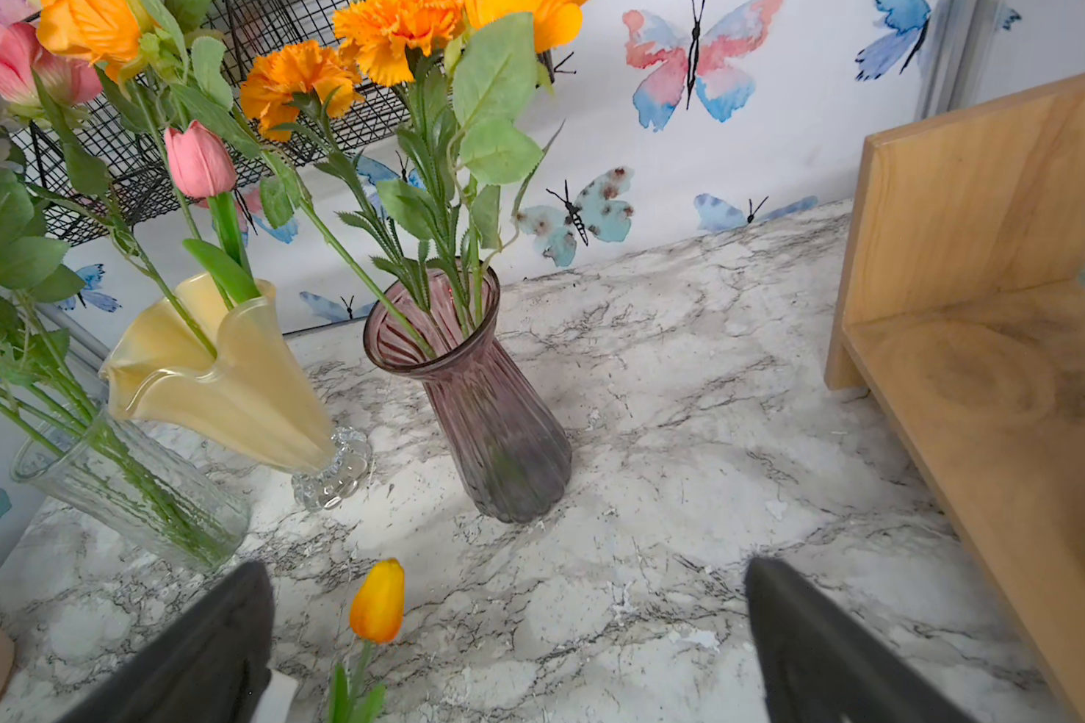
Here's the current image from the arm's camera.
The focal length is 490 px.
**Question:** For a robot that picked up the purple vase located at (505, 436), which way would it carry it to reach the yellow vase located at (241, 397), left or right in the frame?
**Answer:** left

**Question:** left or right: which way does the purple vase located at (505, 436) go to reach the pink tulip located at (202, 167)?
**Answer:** left

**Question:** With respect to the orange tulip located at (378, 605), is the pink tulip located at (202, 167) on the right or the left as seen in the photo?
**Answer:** left

